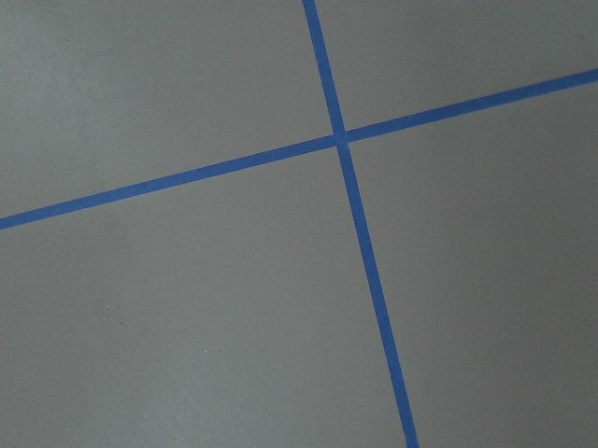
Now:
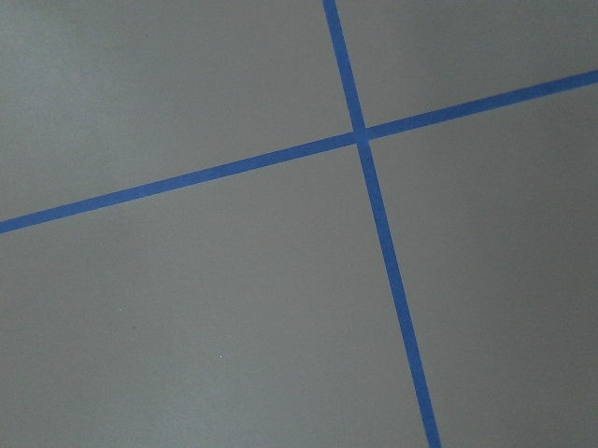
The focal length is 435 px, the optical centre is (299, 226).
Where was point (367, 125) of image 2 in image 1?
[347, 128]
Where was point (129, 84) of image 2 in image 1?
[117, 87]
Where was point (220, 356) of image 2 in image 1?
[204, 350]
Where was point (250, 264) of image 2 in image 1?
[234, 262]
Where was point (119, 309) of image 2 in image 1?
[106, 305]
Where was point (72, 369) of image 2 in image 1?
[61, 363]
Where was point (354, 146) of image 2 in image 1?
[334, 148]
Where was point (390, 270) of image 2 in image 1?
[368, 268]
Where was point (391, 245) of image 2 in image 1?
[369, 243]
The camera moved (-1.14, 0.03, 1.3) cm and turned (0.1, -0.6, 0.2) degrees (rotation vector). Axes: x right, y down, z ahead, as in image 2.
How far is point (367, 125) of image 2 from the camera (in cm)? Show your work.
Same point in image 1: (347, 128)
Lens distortion: small
Corrected for the turn = (347, 128) rotated by (-0.1, 0.6, -0.2) degrees = (351, 129)
Shift in x = 351 - 367 = -16 px
Pixels from centre = 351 - 299 = 52 px
Depth = (focal length · move right - pixels from centre · move ahead) / shift = (435 · (-1.14) - 52 · 1.3) / (-16) = (-495.9 - 67.6) / (-16) = -563.5 / (-16) = 35.2 cm
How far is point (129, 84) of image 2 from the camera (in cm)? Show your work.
Same point in image 1: (117, 87)
Lens distortion: small
Corrected for the turn = (117, 87) rotated by (-0.1, 0.6, -0.2) degrees = (122, 89)
Shift in x = 122 - 129 = -7 px, too small to triangulate
Depth by eye ≈ 36.9 cm
